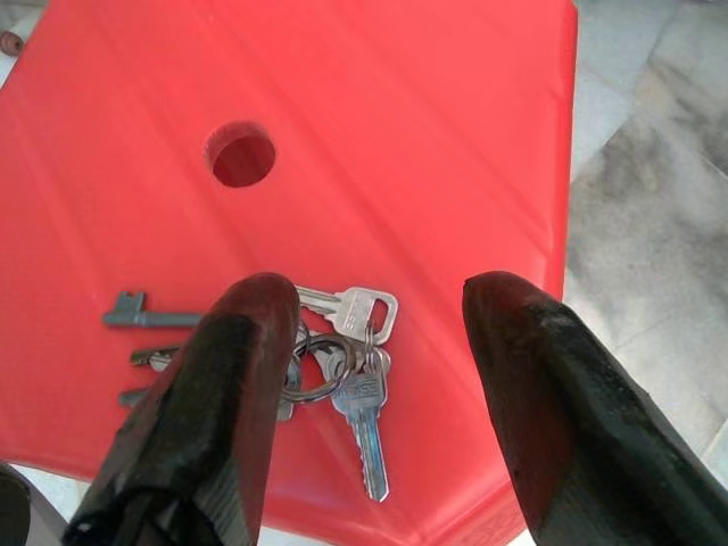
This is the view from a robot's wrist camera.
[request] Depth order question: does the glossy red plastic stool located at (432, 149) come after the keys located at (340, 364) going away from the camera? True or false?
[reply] true
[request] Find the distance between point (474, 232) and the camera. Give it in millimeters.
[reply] ~155 millimeters
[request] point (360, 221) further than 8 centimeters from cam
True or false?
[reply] true
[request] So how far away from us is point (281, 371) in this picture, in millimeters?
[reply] ~82 millimeters
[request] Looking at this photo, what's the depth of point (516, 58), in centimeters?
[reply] ~18.1 centimeters
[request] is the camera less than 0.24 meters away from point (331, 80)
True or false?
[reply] true
